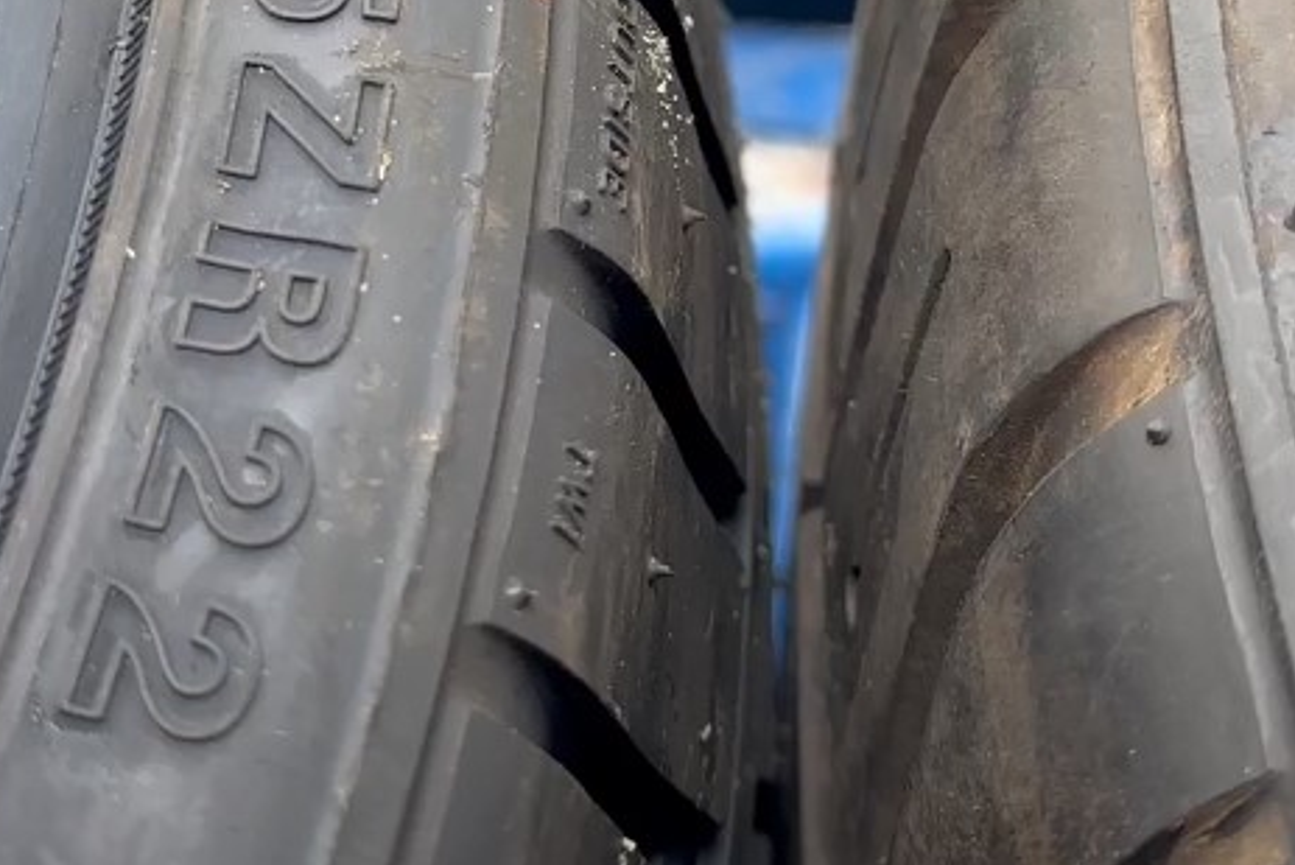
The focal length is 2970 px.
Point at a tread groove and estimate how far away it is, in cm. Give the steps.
Pixel: (999, 499)
Edges: (851, 774), (1164, 303)
Apparent size = √((1164 - 851)² + (774 - 303)²) = 566 px
Actual size ≈ 5.5 cm
Distance from the camera = focal length × actual size / apparent size = 2970 × 5.5 / 566 = 28.9 cm
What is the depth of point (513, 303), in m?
0.279
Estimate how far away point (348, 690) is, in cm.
25.6
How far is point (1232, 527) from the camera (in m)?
0.266
